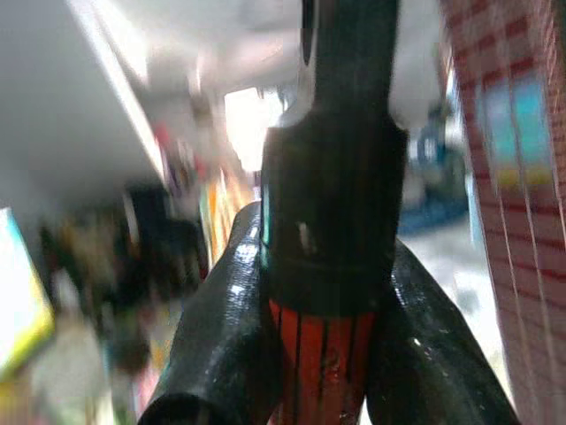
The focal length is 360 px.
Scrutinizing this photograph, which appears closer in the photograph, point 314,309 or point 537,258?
point 314,309

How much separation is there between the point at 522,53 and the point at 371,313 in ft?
1.842

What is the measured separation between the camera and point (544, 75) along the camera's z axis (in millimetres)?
468

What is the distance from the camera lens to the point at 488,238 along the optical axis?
2.042ft

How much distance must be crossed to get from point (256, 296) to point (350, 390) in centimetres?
2.4

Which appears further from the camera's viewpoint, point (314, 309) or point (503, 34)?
point (503, 34)

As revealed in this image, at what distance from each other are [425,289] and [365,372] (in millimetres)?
18

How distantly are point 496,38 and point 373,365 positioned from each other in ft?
1.945

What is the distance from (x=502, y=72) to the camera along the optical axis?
51.2 cm

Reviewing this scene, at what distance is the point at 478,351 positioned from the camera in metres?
0.056

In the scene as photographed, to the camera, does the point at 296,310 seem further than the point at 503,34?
No

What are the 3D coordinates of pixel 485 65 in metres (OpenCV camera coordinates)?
(0.297, -0.219, 0.534)

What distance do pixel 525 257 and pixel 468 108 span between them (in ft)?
0.826

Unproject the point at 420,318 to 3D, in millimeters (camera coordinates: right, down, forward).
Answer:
(22, 17, 58)

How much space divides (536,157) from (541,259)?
0.153 m

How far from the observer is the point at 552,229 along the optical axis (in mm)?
493

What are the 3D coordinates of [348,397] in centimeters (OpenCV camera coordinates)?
(1.1, 3.3, 6.4)

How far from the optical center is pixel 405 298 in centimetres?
6.0

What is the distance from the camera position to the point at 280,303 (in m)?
0.059

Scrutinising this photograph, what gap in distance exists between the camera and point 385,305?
6.1 centimetres

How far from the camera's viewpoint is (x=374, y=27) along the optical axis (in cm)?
5.5
